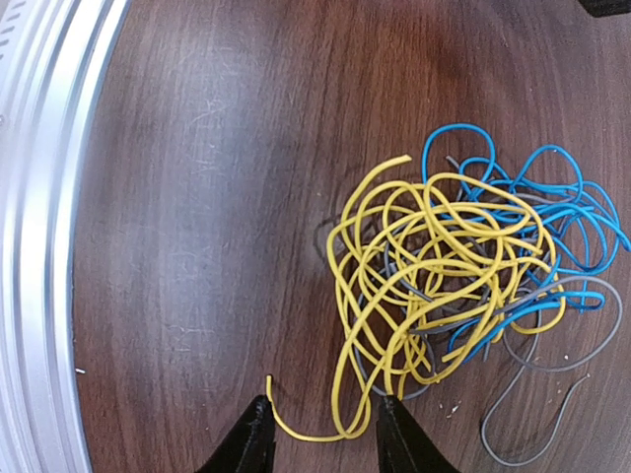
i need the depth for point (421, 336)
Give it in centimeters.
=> I'd say 14.0 centimeters.
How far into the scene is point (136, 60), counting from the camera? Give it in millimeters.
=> Point (136, 60) sits about 139 millimeters away.
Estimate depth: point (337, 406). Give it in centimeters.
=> 14.3 centimeters.
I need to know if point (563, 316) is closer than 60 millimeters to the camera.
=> no
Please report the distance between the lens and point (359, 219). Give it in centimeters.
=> Roughly 13.7 centimeters from the viewpoint.
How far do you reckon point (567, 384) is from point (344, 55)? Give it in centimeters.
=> Around 22.1 centimeters, point to point.
